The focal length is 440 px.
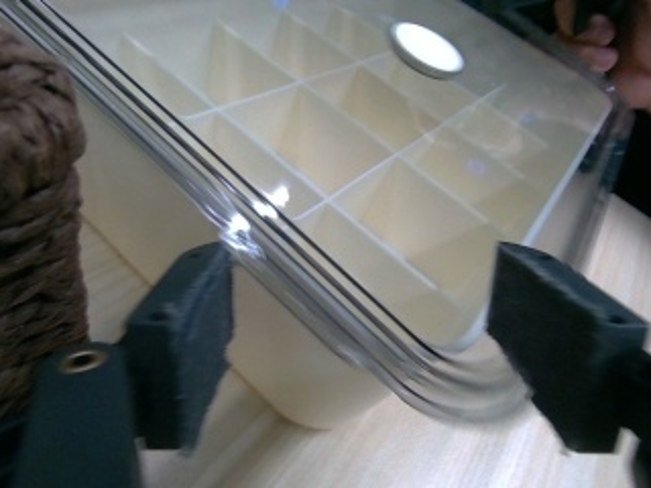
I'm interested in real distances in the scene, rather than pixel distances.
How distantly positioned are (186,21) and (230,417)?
8.23 inches

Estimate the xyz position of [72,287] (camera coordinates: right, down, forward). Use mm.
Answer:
(-44, 8, 76)

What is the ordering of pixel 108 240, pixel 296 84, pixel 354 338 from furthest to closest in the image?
pixel 296 84, pixel 108 240, pixel 354 338

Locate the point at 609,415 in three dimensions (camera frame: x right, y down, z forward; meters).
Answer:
(0.046, 0.028, 0.071)

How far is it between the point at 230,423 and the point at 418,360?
8.3cm

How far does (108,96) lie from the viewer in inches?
5.11

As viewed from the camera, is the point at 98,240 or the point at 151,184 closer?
the point at 151,184

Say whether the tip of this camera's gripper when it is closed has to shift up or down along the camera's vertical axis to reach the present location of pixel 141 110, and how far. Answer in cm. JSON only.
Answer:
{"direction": "up", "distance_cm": 4.6}

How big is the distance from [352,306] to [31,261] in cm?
6.9

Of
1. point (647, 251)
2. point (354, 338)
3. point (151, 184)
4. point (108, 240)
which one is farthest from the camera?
point (647, 251)

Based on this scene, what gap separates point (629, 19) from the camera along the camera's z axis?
0.276 meters

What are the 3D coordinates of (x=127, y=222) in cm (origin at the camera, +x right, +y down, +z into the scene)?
(-7.5, -0.8, 16.6)

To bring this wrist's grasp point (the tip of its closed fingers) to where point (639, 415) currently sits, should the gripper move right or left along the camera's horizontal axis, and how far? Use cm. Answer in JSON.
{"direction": "right", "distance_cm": 3.9}

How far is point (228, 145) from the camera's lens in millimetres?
199

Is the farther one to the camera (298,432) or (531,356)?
(298,432)

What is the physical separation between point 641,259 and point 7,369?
14.95 inches

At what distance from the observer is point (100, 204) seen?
17.1 cm

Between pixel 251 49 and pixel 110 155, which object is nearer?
pixel 110 155

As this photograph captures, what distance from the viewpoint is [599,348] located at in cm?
6.8

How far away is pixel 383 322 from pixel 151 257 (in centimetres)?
10.0

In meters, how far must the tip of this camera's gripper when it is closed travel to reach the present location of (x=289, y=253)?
0.019

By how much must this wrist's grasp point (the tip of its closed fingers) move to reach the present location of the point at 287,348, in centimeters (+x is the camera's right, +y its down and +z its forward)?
(-2.0, 2.3, 1.7)

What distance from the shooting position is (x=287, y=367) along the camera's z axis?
14.2cm

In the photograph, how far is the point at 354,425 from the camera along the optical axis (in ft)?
0.560

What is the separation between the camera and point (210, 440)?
150 millimetres

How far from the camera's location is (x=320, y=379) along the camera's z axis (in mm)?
139

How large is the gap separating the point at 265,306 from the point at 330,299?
0.020 metres
